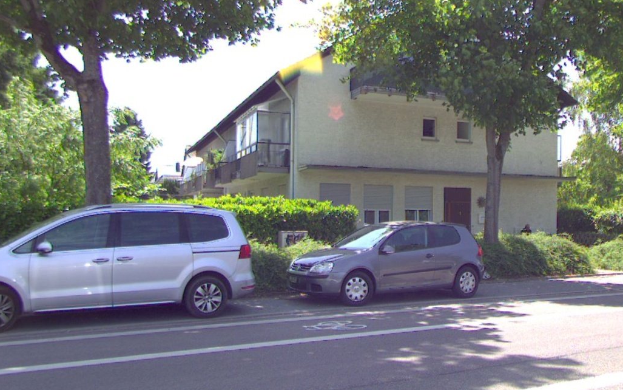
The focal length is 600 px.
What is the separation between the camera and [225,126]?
3631 centimetres

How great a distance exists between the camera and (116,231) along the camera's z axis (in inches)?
351

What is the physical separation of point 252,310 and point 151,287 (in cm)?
165

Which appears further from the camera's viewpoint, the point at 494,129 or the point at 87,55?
the point at 494,129

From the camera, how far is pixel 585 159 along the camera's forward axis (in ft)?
102

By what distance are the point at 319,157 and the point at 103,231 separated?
1440 centimetres

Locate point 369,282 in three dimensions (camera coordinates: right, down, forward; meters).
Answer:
(1.06, 1.51, 10.72)

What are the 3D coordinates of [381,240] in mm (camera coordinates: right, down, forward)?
(1308, 819, 10956)

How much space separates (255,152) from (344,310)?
14.3 metres

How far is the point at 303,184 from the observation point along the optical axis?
22.4m

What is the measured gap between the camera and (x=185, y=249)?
9.29 m

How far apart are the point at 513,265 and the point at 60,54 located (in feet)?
37.5

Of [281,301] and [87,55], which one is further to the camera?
[87,55]

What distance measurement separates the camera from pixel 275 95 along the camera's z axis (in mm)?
23609

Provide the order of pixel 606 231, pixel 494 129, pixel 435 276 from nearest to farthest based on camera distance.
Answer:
pixel 435 276
pixel 494 129
pixel 606 231

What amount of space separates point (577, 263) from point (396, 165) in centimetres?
795

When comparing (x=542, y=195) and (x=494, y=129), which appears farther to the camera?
(x=542, y=195)

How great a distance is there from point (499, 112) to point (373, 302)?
23.2 feet

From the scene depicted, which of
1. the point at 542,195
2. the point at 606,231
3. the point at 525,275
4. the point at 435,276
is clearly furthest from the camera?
the point at 542,195

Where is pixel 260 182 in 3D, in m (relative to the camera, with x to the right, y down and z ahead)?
(-2.28, -0.54, 27.43)

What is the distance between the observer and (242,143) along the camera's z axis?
27018mm

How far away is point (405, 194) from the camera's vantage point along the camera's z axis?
78.2 feet

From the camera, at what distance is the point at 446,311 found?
30.6ft
